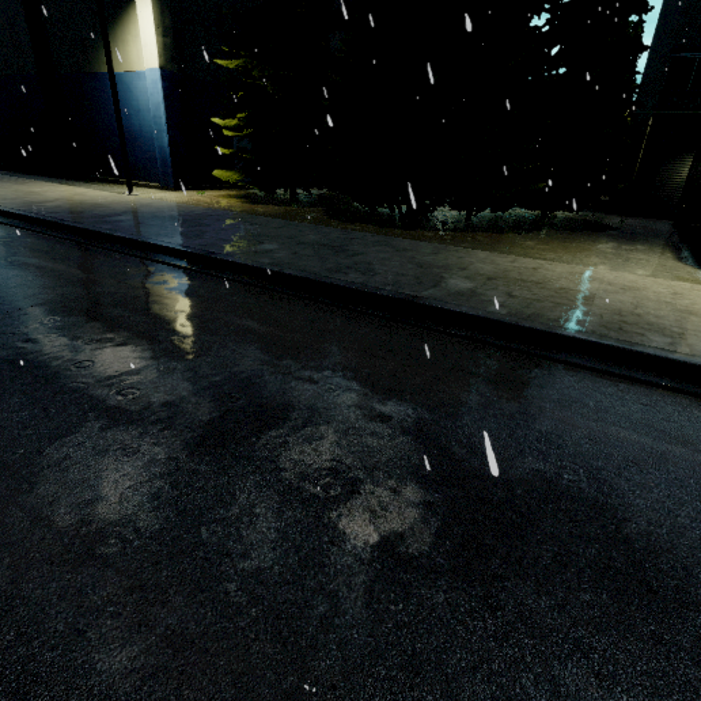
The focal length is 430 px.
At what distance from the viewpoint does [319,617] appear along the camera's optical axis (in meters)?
2.51

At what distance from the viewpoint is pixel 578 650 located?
2.35 m

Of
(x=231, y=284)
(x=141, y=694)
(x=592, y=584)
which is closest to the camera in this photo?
(x=141, y=694)

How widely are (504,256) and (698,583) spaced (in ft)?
30.7

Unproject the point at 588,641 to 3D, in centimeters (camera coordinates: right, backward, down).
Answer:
(137, -239, 167)

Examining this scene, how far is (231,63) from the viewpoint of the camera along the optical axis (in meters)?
19.2

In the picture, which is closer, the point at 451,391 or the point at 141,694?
the point at 141,694

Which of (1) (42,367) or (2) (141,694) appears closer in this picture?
(2) (141,694)

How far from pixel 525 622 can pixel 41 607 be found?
2.79 meters

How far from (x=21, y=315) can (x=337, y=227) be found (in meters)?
9.99

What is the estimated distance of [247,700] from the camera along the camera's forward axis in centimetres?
212

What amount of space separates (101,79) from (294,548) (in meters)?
28.3

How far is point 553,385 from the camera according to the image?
17.2 feet

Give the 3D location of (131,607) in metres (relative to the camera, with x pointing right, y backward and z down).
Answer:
(-1.26, -2.54, 1.49)

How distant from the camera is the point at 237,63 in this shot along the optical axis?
19.2 meters

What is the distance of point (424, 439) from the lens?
4.13 m

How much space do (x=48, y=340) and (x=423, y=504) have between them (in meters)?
5.32

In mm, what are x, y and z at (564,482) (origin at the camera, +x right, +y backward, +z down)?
(1839, -3615, 1136)

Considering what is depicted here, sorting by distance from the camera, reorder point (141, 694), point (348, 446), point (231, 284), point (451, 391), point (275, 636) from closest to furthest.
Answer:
point (141, 694) → point (275, 636) → point (348, 446) → point (451, 391) → point (231, 284)

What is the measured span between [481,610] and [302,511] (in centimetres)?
139

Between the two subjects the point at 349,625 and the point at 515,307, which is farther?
the point at 515,307

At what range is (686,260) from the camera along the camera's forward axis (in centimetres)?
1269

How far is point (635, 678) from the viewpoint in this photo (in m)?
2.22
